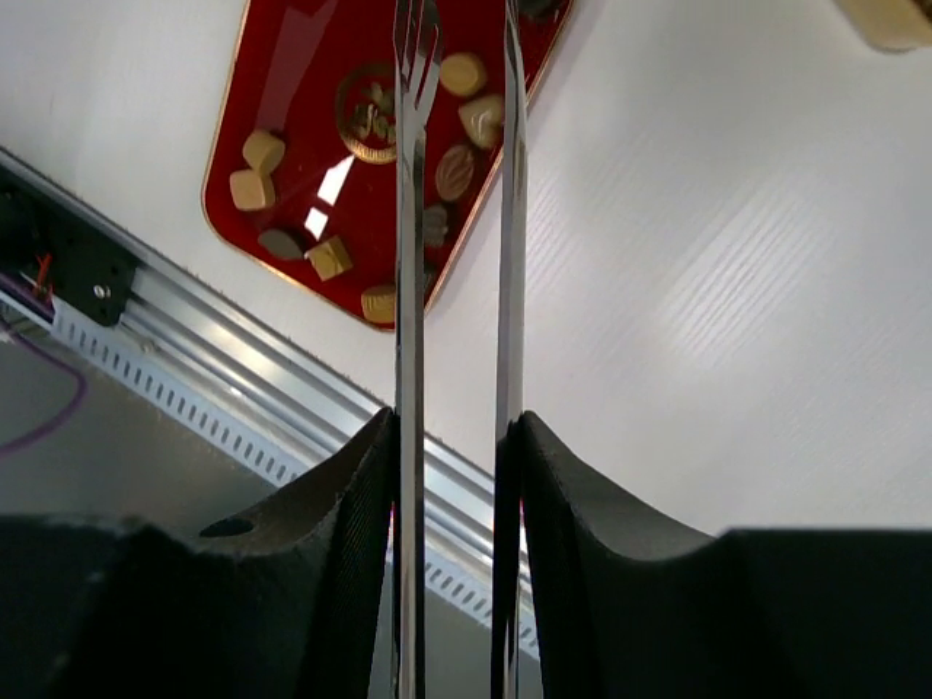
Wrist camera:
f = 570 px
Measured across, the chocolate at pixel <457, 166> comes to 2.2cm.
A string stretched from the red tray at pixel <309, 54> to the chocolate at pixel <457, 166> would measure 11.3cm.
